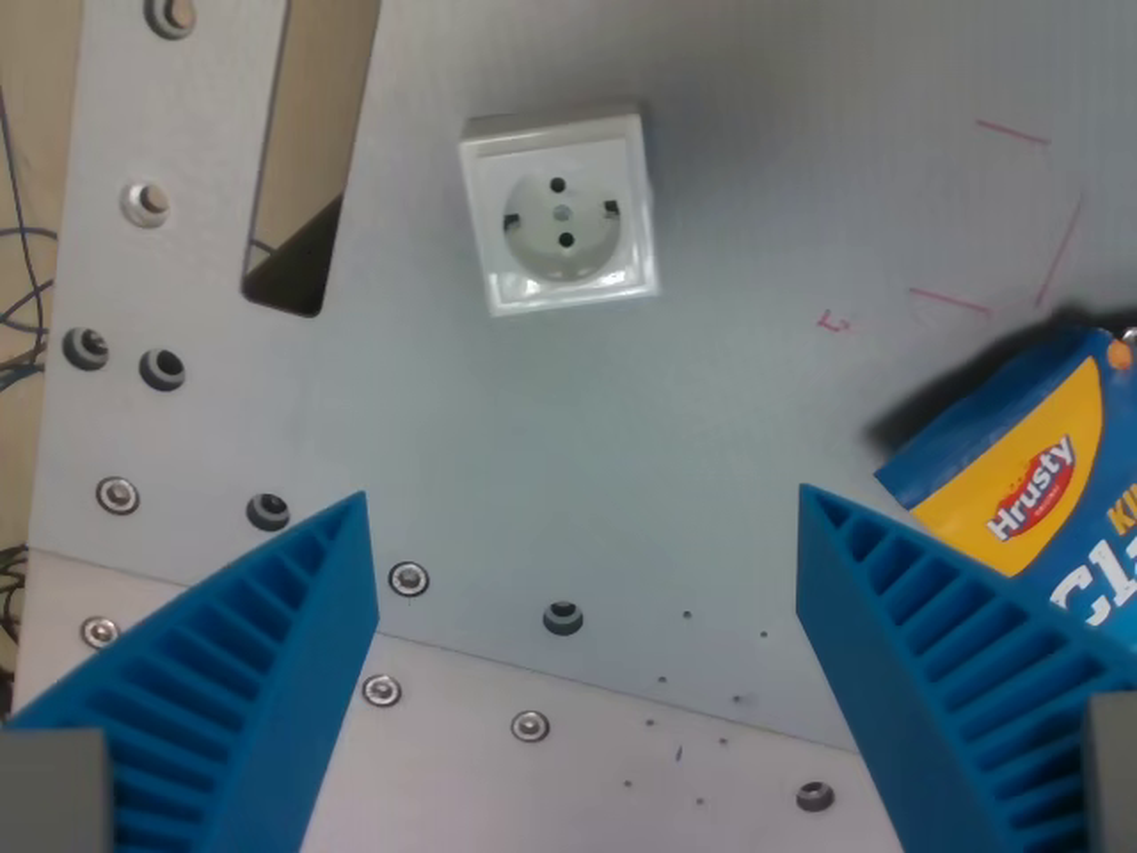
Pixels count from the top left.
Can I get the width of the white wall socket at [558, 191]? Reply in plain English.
Side to side, the width of the white wall socket at [558, 191] is about 6.0 cm.
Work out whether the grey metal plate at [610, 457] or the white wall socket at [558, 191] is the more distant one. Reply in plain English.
Comparing how far the grey metal plate at [610, 457] and the white wall socket at [558, 191] are from the camera, the farther is the grey metal plate.
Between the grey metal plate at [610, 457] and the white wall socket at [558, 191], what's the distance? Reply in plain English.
From the grey metal plate at [610, 457] to the white wall socket at [558, 191] it is 12.2 cm.
